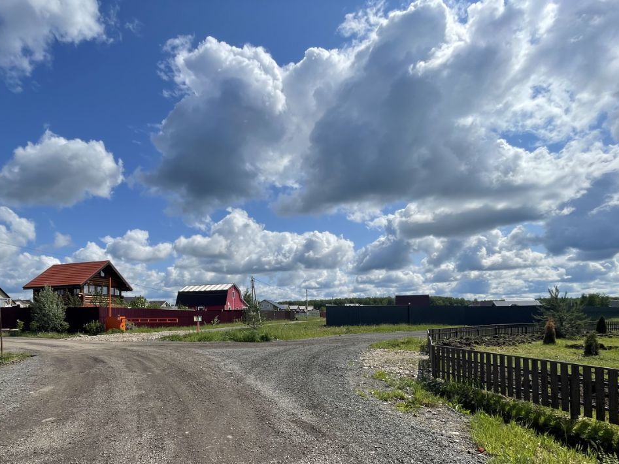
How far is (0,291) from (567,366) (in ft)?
214

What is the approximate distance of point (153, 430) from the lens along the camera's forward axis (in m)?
6.66

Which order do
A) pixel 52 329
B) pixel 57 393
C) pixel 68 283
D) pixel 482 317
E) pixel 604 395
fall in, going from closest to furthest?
1. pixel 604 395
2. pixel 57 393
3. pixel 52 329
4. pixel 68 283
5. pixel 482 317

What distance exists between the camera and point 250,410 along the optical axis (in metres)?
8.03

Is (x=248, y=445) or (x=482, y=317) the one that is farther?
(x=482, y=317)

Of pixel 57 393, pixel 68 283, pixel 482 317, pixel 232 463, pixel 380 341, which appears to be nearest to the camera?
pixel 232 463

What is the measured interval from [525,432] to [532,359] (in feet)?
7.17

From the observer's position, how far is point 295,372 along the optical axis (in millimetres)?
12774

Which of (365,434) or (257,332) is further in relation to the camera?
(257,332)

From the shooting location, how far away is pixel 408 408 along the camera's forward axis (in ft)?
28.4

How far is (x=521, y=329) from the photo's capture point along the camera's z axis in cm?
3407

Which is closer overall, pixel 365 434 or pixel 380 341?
pixel 365 434

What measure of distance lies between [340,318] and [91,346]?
30.2m

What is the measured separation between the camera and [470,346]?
71.1ft

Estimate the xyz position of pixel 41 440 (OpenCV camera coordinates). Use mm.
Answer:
(-3840, 3000, 6093)

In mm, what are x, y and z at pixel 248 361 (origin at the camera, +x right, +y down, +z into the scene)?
(-2122, 4456, 15323)

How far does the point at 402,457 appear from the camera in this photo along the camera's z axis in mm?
5834

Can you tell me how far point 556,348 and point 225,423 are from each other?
19.6 meters

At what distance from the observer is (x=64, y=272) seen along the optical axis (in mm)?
41084

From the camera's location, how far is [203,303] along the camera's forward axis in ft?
214

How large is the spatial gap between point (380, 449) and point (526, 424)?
3.00 m

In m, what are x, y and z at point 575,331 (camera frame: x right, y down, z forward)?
(16.08, 6.11, 29.11)

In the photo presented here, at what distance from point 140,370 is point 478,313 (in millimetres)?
43021
